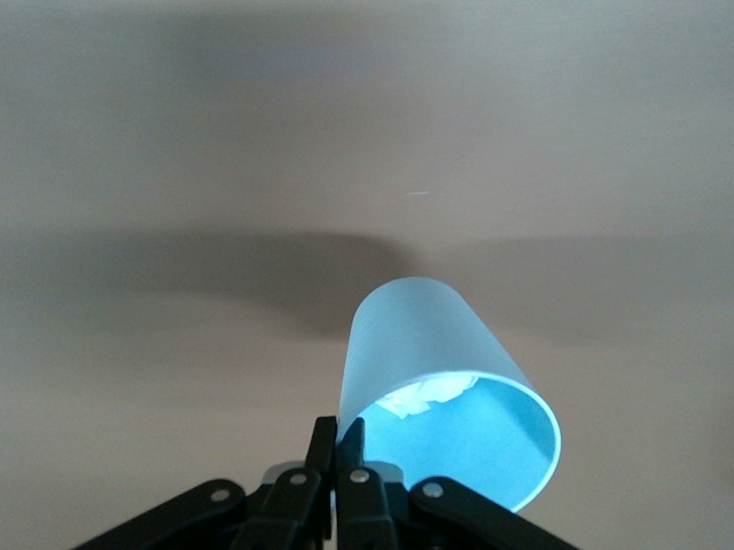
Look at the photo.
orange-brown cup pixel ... Not visible
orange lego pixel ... No orange lego visible
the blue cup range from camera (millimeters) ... 222
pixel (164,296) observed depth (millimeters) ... 278
